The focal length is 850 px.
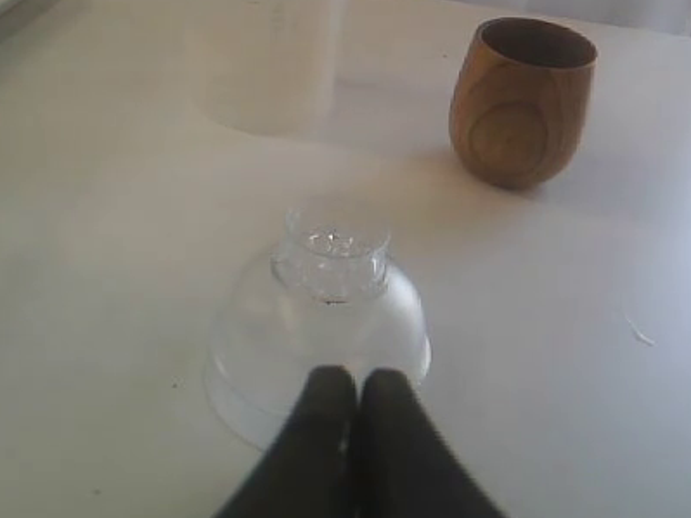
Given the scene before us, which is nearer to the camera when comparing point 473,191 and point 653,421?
point 653,421

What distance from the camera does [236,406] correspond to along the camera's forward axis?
32.9 cm

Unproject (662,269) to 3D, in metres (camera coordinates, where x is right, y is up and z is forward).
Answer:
(0.162, -0.005, 0.438)

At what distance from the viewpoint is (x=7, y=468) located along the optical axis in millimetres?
298

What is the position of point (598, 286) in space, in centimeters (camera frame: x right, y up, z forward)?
(12.4, -1.3, 42.0)

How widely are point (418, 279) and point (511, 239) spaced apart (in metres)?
0.066

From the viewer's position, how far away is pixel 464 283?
1.346ft

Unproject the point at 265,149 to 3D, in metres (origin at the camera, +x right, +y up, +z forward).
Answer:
(-0.046, 0.063, 0.492)

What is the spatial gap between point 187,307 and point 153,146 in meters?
0.141

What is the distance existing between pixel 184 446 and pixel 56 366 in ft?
0.215

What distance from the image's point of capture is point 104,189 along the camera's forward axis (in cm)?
44.0

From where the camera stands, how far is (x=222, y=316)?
1.206 ft

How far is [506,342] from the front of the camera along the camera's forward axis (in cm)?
37.9

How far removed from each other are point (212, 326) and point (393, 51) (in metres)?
0.334

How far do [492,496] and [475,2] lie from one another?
543 millimetres

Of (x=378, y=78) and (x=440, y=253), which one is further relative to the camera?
(x=378, y=78)

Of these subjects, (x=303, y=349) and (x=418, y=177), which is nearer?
(x=303, y=349)

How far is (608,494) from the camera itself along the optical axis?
0.317 metres

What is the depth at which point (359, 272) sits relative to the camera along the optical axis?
0.333 m

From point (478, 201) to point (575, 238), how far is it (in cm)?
5.6

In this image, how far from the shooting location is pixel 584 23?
72.4cm
